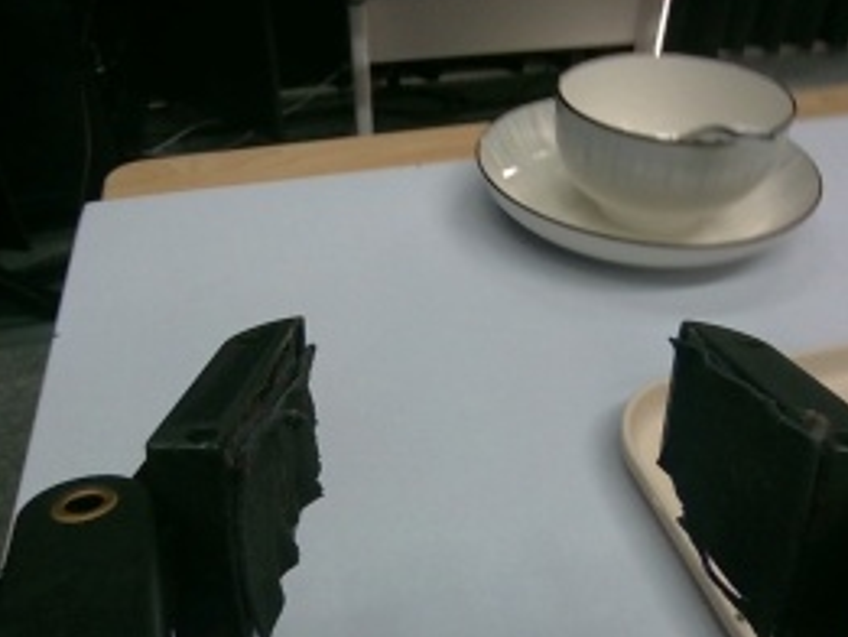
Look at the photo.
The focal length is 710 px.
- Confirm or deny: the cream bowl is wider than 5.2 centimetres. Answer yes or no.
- Yes
